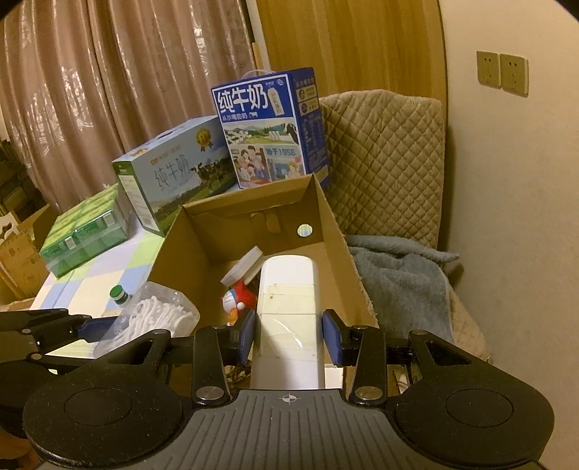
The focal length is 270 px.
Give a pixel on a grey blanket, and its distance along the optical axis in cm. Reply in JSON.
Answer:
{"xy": [402, 285], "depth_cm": 64.5}

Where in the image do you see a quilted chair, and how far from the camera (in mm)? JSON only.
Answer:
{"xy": [383, 159], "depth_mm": 656}

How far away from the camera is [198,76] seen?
3.806 ft

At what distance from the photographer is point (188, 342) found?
87mm

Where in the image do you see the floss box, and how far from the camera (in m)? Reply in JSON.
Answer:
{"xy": [152, 314], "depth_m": 0.183}

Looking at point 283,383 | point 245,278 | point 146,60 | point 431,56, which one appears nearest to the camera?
point 283,383

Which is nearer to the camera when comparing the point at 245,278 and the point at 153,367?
the point at 153,367

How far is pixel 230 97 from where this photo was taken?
52.1 centimetres

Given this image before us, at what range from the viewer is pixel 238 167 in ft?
2.148

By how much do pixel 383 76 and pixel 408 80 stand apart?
78mm

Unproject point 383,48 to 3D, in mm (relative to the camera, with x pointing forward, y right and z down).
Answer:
(527, 242, -521)

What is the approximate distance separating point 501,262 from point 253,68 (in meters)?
1.369

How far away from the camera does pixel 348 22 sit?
480mm

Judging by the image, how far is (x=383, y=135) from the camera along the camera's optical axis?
622 mm

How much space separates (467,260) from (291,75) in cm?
75.2

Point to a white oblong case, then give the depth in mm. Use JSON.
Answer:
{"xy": [288, 300], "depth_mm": 148}

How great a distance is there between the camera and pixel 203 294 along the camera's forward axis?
1.342 feet

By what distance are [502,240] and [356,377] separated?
74.5 centimetres

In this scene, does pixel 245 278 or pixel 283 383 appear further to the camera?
pixel 245 278

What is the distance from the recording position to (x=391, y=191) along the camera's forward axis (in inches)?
27.67

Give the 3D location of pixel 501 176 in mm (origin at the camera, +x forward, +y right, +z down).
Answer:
(510, 534, -187)
